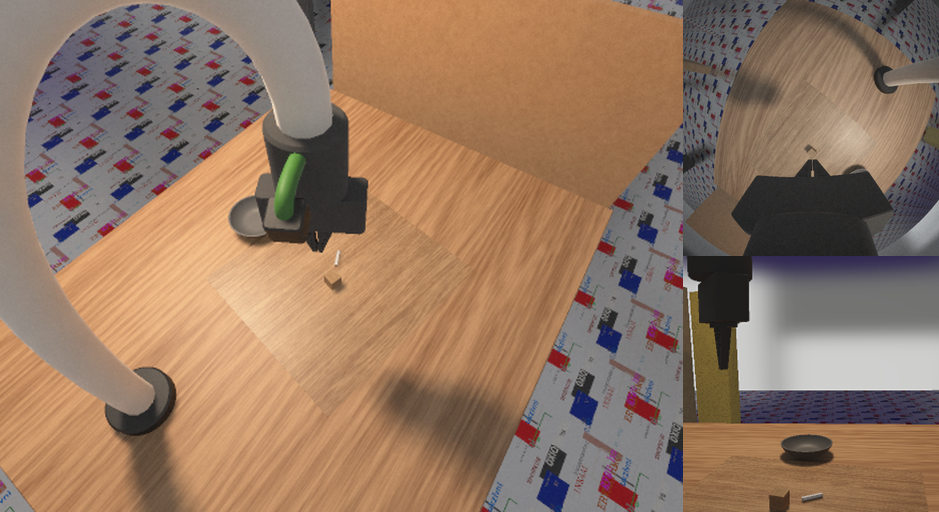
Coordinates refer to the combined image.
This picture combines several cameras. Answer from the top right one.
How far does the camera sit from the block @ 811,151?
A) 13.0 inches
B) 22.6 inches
A) 13.0 inches
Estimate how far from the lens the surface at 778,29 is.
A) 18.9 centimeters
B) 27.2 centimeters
B) 27.2 centimeters
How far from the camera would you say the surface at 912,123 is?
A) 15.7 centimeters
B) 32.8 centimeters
B) 32.8 centimeters
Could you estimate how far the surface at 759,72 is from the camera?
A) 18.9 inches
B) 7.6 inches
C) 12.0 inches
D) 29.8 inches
C) 12.0 inches
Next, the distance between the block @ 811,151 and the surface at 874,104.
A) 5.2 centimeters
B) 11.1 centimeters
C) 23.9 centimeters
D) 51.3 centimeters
C) 23.9 centimeters
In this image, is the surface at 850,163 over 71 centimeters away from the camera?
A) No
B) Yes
A) No
